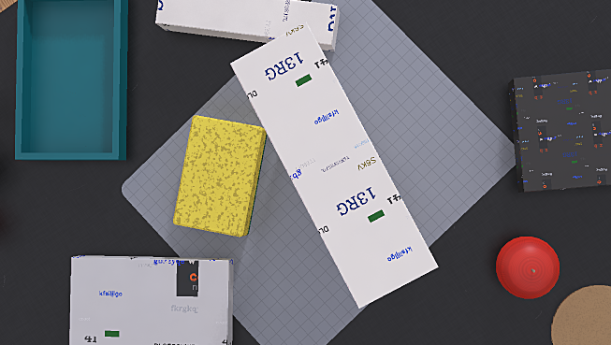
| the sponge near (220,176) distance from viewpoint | 0.815 m. |
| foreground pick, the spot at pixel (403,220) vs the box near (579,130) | The spot at pixel (403,220). |
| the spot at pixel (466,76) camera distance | 0.822 m. |
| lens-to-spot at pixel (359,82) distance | 0.835 m. |
